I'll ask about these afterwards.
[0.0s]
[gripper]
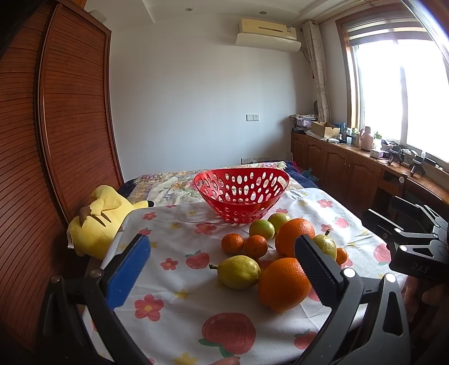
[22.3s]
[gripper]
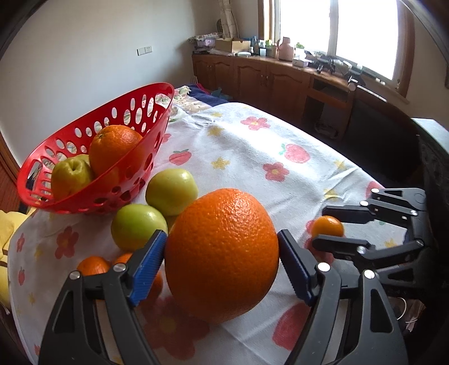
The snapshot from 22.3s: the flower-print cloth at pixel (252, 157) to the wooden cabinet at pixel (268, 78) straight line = 129 cm
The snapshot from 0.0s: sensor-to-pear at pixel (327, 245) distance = 23 cm
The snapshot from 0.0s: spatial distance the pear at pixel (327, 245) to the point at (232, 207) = 21 cm
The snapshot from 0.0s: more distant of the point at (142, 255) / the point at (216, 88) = the point at (216, 88)
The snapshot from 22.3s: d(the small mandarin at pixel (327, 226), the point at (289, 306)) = 8 cm
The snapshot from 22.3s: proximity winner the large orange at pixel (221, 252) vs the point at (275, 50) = the large orange at pixel (221, 252)
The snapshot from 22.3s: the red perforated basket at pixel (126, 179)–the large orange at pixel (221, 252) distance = 12 cm
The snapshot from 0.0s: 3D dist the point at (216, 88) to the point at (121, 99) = 127 cm
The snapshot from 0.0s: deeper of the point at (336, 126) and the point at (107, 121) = the point at (336, 126)
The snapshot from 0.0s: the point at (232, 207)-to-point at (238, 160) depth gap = 202 cm
